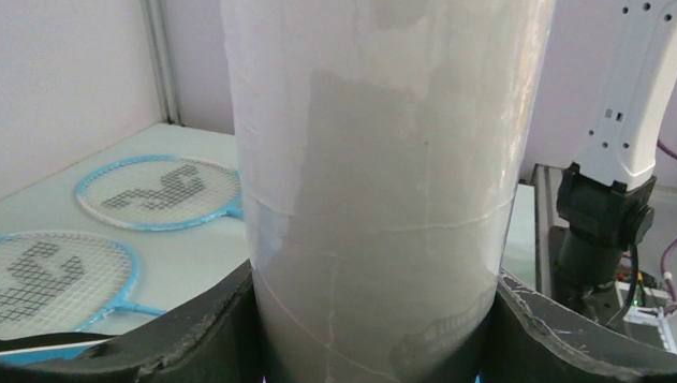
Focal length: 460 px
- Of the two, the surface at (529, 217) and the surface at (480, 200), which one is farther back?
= surface at (529, 217)
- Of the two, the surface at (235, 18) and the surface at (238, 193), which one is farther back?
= surface at (238, 193)
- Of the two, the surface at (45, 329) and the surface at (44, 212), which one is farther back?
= surface at (44, 212)
